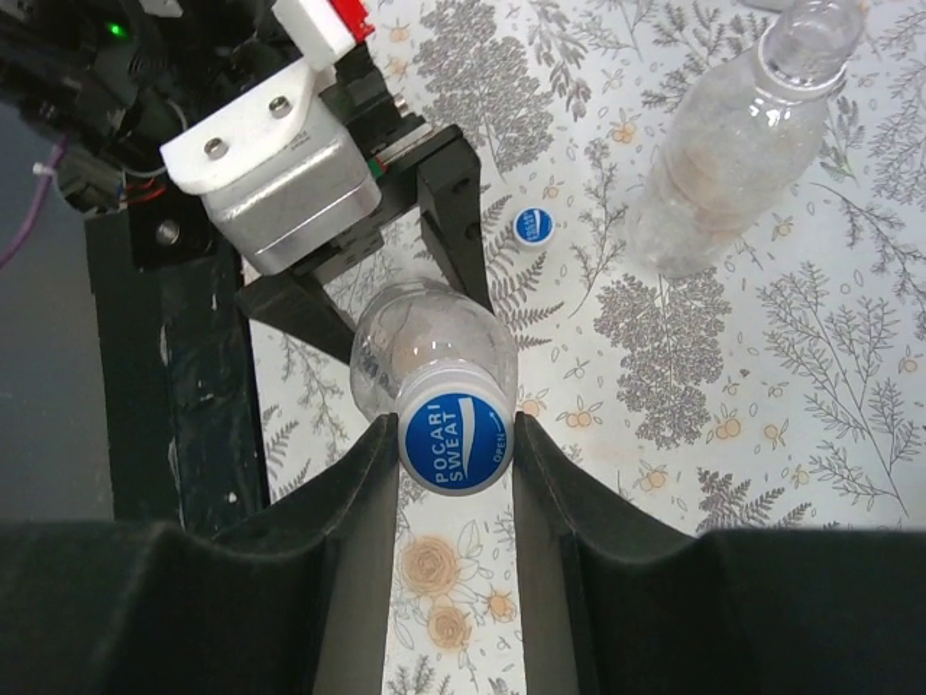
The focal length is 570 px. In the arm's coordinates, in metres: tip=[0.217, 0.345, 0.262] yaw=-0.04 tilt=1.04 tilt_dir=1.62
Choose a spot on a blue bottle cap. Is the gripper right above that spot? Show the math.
Blue bottle cap: at (531, 223)
Where the gripper would land: (458, 426)
Error right in the picture ≈ 0.014 m
Error up in the picture ≈ 0.147 m
Picture right, in the arm's axes = (cos(yaw), sin(yaw)) = (cos(-0.04), sin(-0.04)) = (0.999, -0.040)
Picture up, in the arm's axes = (-sin(yaw), cos(yaw)) = (0.040, 0.999)
Move = error right × picture right + error up × picture up = 0.014 × (0.999, -0.040) + 0.147 × (0.040, 0.999) = (0.020, 0.146) m
Target = tip + move = (0.217, 0.345) + (0.020, 0.146) = (0.237, 0.491) m
Length of the move = √(0.020² + 0.146²) = 0.147 m
Lined up (within 0.02 m)? 0.147 ≥ 0.02, so no
